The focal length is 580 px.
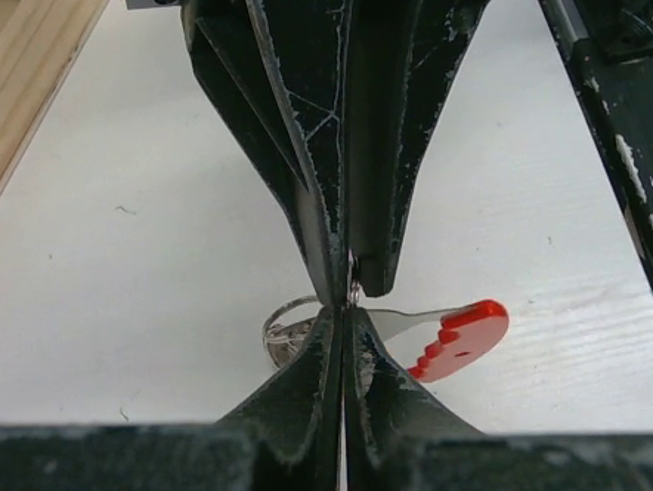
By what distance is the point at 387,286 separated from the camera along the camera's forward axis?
0.501 ft

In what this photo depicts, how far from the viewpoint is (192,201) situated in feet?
1.267

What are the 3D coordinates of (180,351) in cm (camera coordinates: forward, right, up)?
(34.6, -8.6, -6.3)

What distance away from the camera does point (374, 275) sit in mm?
152

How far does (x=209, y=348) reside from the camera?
13.50 inches

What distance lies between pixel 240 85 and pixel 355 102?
2.8 centimetres

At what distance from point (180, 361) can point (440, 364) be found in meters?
0.185

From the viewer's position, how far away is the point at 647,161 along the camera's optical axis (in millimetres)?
330

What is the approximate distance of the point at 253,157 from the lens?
0.514 ft

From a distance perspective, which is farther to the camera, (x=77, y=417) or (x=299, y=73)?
(x=77, y=417)

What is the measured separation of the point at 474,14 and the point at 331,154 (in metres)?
0.040

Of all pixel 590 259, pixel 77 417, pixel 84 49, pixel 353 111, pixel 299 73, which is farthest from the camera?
pixel 84 49

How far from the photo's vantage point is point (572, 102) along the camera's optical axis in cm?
35.9

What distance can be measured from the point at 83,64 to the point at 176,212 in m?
0.168

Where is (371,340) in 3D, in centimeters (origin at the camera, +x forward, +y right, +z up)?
(11.7, 0.9, -1.9)

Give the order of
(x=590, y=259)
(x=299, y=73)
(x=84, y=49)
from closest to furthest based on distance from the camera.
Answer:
1. (x=299, y=73)
2. (x=590, y=259)
3. (x=84, y=49)

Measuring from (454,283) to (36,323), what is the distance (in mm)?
264

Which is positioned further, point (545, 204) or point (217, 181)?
point (217, 181)

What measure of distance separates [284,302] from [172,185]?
120mm

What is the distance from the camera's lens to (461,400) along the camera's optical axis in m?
0.302

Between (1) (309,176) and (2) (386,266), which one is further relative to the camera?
(2) (386,266)

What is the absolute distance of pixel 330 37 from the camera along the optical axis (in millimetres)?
104

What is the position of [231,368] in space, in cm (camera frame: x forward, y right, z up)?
(33.5, -5.5, -7.1)
